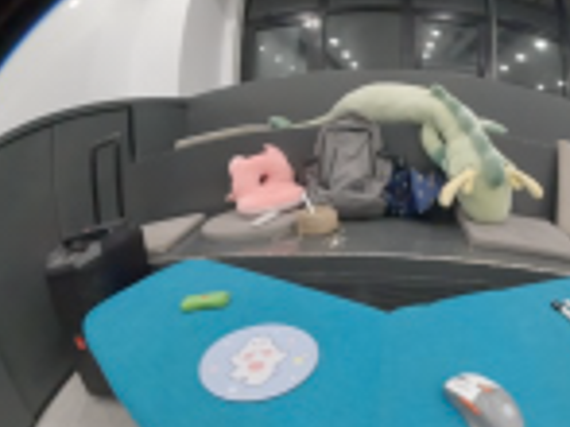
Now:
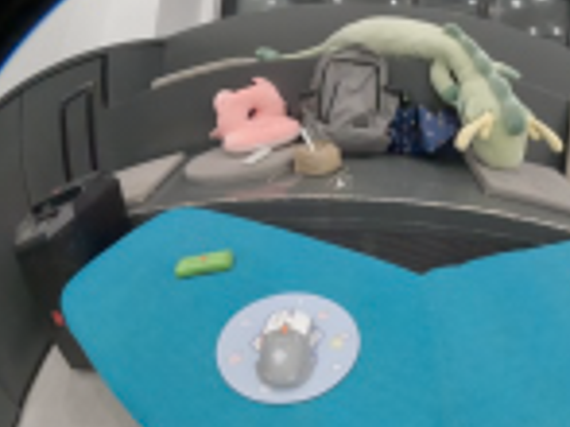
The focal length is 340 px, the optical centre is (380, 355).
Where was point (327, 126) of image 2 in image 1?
[328, 191]
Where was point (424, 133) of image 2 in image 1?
[416, 194]
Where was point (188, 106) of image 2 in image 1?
[206, 169]
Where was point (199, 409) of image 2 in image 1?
[177, 403]
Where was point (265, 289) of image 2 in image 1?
[250, 321]
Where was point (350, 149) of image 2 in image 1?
[349, 212]
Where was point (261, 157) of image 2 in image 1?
[269, 219]
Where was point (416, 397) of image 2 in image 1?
[357, 403]
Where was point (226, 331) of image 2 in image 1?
[211, 350]
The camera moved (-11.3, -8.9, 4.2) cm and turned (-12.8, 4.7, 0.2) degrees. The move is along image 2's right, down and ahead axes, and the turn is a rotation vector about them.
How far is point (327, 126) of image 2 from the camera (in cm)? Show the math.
In image 1: (328, 191)
Lens distortion: too large to triangulate
Estimated depth: about 94.6 cm
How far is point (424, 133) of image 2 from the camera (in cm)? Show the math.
In image 1: (416, 194)
Lens distortion: too large to triangulate
Estimated depth: about 98.6 cm
